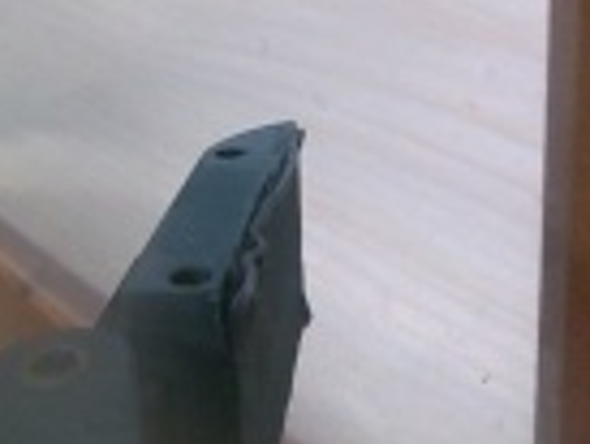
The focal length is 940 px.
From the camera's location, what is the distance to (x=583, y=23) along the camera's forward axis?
0.06m

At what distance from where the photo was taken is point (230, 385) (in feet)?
0.24

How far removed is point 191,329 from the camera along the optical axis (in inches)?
2.76

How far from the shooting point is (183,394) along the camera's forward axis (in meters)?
0.07

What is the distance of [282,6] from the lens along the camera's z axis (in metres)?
0.09

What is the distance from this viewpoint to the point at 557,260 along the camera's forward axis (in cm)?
7.1

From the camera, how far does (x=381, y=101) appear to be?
8.2 centimetres
